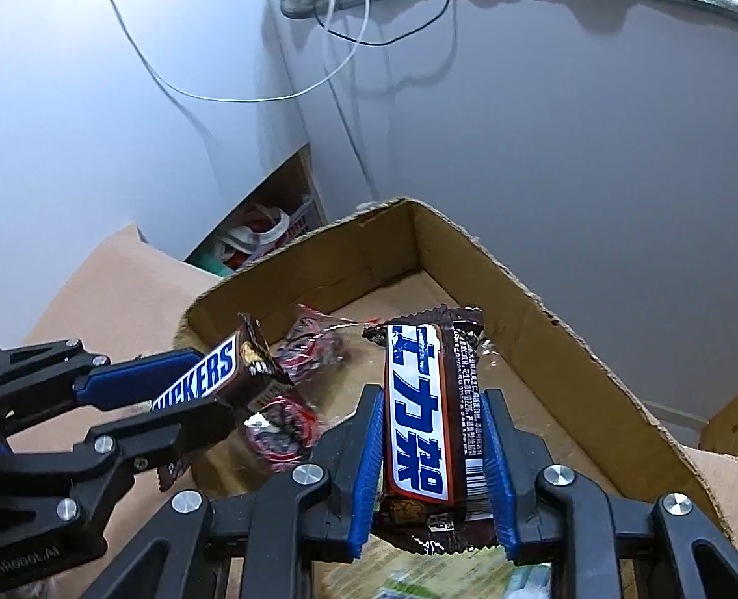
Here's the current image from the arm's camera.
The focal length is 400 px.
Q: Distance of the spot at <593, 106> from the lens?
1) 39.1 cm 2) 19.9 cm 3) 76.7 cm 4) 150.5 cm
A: 1)
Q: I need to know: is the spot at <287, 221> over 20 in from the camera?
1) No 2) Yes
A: 2)
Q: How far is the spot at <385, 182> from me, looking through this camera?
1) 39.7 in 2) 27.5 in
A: 2)
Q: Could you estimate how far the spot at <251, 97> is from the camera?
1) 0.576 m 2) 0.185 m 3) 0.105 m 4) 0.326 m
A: 1)
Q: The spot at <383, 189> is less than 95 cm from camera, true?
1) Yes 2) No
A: 1)
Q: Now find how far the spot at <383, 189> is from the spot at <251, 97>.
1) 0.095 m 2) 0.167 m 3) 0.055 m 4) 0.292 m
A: 4)
